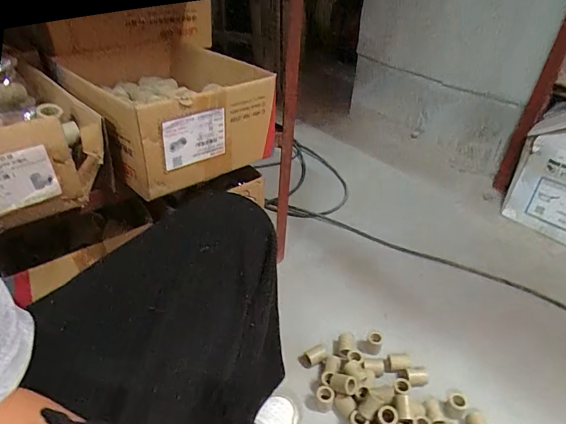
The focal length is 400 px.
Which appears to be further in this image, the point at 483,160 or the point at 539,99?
the point at 483,160

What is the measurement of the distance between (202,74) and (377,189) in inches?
31.81

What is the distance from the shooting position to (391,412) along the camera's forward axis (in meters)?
0.598

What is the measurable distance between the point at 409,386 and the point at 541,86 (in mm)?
802

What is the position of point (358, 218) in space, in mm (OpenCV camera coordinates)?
(242, 19, 1278)

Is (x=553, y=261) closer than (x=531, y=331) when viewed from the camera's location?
No

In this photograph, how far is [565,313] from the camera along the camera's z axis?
2.669 ft

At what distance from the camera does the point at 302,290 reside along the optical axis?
35.17 inches

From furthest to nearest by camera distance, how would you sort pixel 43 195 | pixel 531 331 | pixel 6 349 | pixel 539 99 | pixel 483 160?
pixel 483 160 > pixel 539 99 > pixel 531 331 > pixel 43 195 > pixel 6 349

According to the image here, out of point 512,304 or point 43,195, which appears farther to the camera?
point 512,304

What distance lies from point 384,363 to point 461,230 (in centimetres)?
57.0

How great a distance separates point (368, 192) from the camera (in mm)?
1313

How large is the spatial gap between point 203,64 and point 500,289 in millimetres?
753

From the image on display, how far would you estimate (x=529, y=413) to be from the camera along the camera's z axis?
0.677 meters

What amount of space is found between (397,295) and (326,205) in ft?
1.272

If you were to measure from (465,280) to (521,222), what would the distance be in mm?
300

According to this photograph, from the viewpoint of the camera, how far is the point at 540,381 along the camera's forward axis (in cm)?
72.6

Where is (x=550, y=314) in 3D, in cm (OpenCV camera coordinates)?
(54.4, 20.7, 81.5)

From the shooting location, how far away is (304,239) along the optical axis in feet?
3.410

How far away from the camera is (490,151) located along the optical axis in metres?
1.244

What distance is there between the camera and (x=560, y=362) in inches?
29.86

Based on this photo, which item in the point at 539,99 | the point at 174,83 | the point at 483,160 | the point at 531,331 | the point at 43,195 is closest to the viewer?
the point at 43,195

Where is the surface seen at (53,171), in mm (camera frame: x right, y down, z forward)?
(-240, -42, 420)
